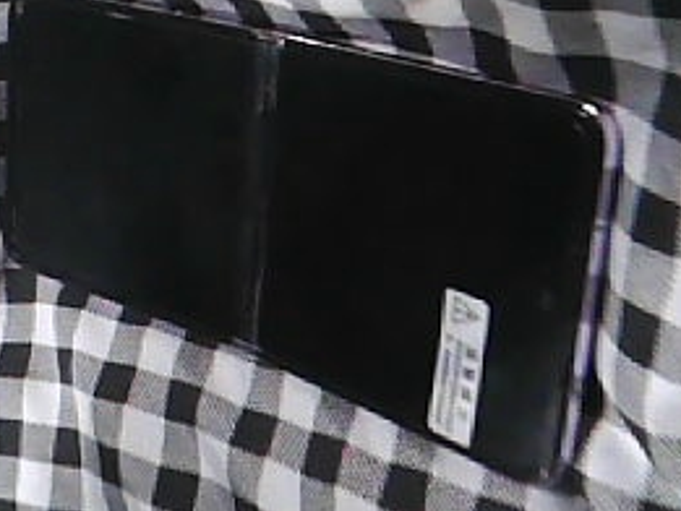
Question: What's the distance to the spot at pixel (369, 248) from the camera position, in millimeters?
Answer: 269

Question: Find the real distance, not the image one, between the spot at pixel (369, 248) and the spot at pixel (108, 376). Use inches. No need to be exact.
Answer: 3

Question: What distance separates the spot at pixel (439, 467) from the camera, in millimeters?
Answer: 267

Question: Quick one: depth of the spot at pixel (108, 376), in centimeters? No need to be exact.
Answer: 32

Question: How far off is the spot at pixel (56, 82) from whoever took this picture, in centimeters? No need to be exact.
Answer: 32

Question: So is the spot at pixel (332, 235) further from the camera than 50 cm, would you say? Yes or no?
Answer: No

